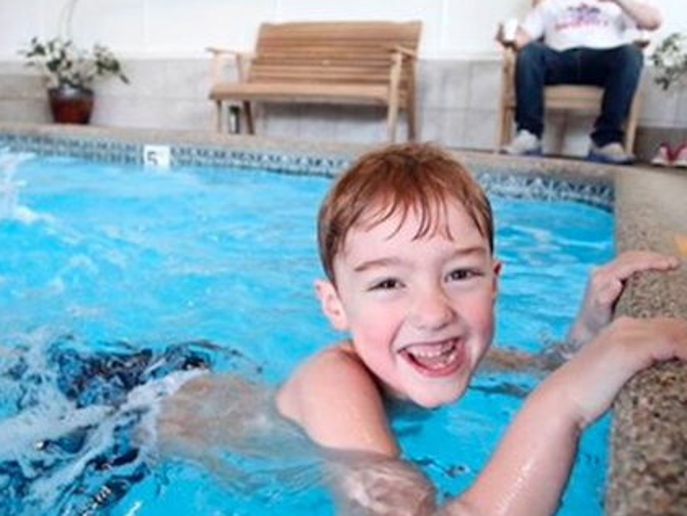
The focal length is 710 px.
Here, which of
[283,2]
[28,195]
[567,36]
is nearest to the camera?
[28,195]

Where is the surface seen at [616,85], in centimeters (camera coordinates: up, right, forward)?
(120, 189, 529)

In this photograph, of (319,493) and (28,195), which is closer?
(319,493)

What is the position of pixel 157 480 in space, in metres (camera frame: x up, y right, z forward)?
(-0.41, -0.34, 1.25)

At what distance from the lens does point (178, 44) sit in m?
7.67

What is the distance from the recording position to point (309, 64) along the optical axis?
6599 millimetres

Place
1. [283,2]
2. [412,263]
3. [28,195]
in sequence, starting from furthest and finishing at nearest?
1. [283,2]
2. [28,195]
3. [412,263]

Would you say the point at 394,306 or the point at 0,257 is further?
the point at 0,257

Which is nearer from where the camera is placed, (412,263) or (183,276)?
(412,263)

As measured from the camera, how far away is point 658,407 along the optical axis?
0.70 metres

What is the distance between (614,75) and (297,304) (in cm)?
375

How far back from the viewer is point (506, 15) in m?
6.44

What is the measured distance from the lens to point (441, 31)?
6690 mm

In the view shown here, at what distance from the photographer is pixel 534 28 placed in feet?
18.5

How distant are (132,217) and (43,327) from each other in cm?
177

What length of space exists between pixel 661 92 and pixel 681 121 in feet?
0.92

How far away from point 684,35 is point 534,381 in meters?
5.20

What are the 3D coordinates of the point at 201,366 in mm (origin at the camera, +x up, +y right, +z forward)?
(-254, -332, 1612)

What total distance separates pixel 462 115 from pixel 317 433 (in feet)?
19.1

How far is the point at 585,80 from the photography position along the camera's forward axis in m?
5.50

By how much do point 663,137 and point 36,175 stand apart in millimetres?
4801

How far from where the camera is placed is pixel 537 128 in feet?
17.8

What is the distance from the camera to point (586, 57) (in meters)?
5.41
